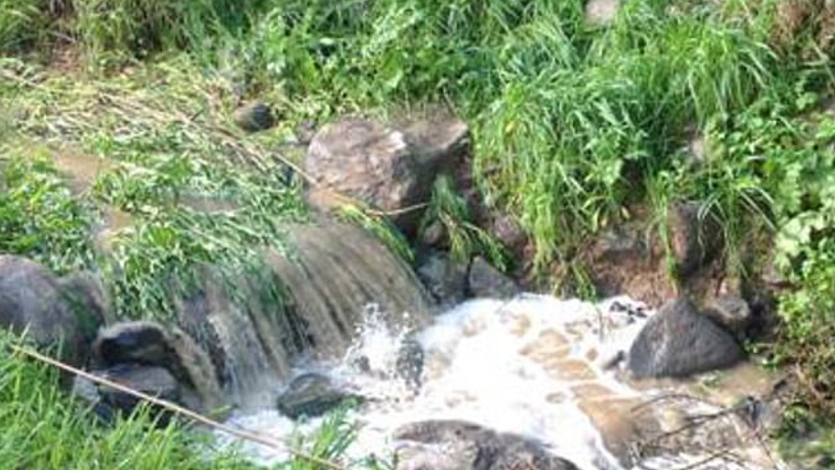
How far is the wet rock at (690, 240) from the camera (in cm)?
744.1
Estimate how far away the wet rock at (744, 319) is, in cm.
729.3
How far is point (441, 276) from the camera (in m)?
7.76
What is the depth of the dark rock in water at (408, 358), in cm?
720.7
